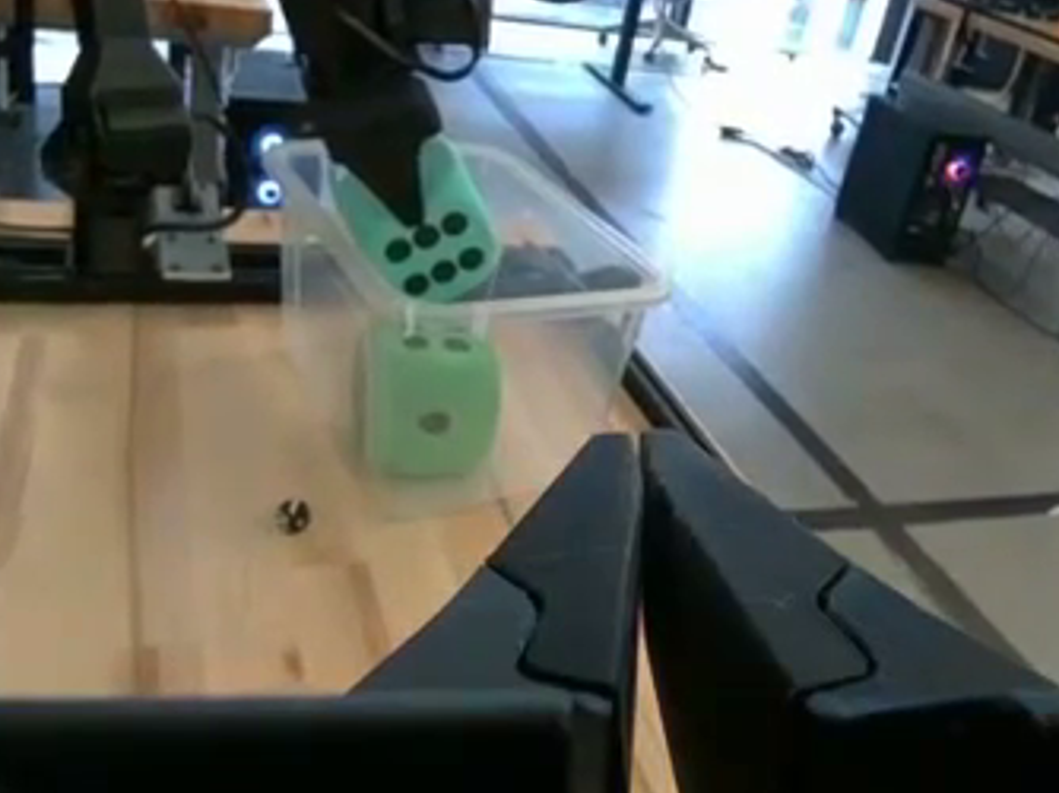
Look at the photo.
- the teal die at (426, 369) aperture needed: 7.8 cm
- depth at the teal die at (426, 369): 55.5 cm
